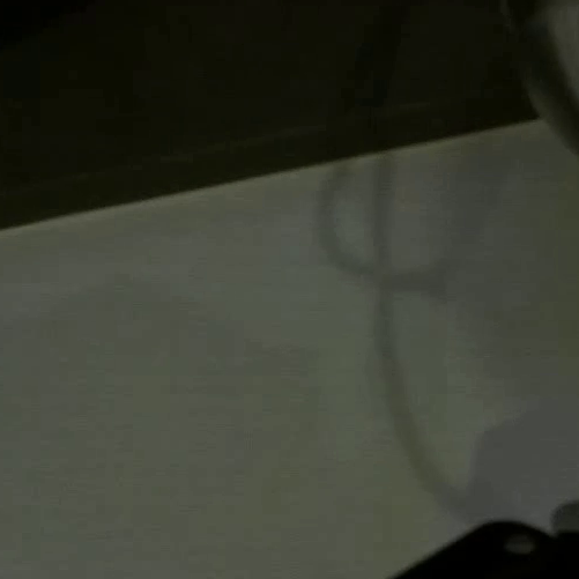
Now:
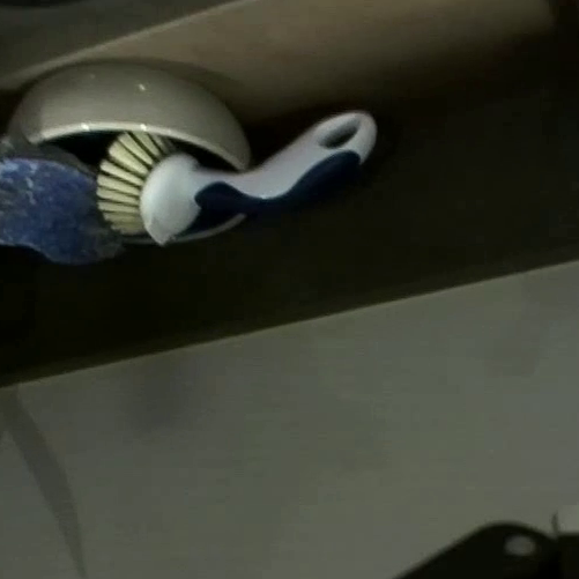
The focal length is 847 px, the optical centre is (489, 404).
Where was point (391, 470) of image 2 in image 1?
[109, 494]
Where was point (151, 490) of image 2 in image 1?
out of view
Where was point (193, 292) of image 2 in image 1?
out of view
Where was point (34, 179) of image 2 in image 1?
out of view
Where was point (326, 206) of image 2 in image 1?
[12, 38]
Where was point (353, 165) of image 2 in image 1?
out of view
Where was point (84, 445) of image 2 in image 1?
out of view
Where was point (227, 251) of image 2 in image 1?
out of view
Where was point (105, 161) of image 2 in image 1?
out of view
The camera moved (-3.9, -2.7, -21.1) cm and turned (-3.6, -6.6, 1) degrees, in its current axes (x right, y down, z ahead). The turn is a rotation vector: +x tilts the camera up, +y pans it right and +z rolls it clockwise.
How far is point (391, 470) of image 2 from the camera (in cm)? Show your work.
Match in image 1: (109, 494)
Lens distortion: small
Corrected for the turn = (109, 494) rotated by (3.6, 6.6, -1) degrees = (223, 443)
Parallax in x = 223 - 391 = -168 px
Pixels from centre = 223 - 489 = -266 px
Depth = (focal length × move right - pixels from centre × move ahead) / parallax = (847 × (-3.9) - (-266) × (-21.1)) / (-168) = (-3303.3 - 5612.6) / (-168) = -8915.9 / (-168) = 53.1 cm
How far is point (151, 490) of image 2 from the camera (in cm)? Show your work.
Match in image 1: out of view, so can't triangulate
Depth by eye ≈ 55.4 cm
